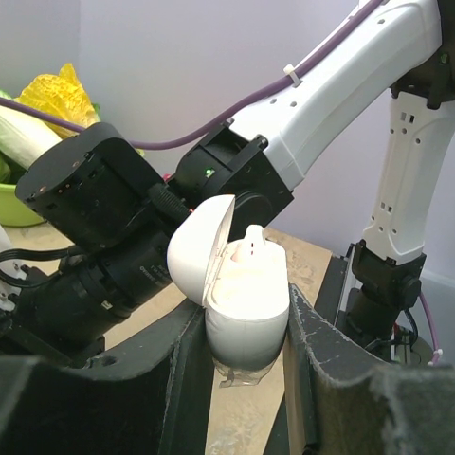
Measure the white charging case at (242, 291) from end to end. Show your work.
Physical span ≈ 5.4 cm
Opposite edges: (197, 208), (277, 354)
Span in pixels = √((277 - 197)² + (354 - 208)²) = 166 px
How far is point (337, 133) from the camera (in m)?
0.294
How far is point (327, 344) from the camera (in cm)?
8.4
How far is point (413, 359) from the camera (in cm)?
51.2
